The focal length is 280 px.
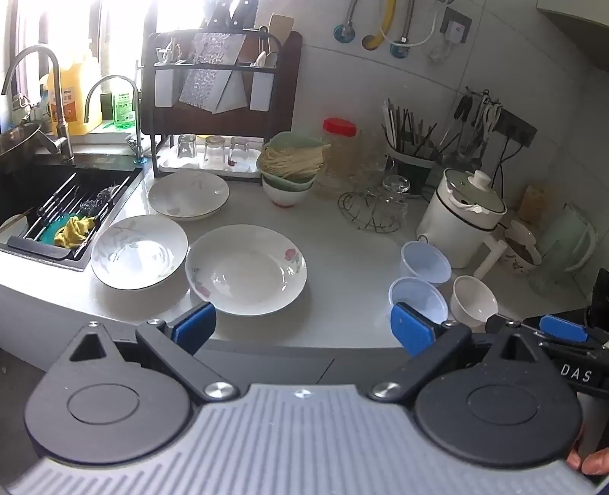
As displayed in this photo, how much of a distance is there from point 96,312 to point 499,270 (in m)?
0.92

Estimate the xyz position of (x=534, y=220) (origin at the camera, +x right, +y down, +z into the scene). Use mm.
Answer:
(1001, -81, 939)

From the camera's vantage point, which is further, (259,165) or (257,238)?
(259,165)

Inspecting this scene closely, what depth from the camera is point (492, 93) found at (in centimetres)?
67.9

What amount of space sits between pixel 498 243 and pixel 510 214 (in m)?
0.62

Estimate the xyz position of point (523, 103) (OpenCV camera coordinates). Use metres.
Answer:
(0.764, -0.473, 0.684)

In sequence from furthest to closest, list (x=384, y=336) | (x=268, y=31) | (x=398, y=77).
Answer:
(x=398, y=77), (x=268, y=31), (x=384, y=336)

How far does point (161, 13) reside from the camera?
0.59 m

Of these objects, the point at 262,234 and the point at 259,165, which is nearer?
the point at 262,234

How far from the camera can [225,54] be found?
0.49 metres

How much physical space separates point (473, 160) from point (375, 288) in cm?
55.8

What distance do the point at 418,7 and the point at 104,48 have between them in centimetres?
101.2

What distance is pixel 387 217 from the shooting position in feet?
2.31

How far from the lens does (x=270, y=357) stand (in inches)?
16.14

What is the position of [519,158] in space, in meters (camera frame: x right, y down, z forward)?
(0.825, -0.309, 0.830)

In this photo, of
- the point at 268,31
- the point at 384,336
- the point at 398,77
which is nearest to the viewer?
the point at 384,336

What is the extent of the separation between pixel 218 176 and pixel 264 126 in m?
0.16

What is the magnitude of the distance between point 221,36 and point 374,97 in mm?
445

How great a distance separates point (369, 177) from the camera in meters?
0.68

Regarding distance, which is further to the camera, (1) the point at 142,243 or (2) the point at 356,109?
(2) the point at 356,109

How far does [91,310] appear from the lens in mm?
355

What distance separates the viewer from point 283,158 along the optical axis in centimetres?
59.6

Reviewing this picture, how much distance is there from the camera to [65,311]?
34.3 cm
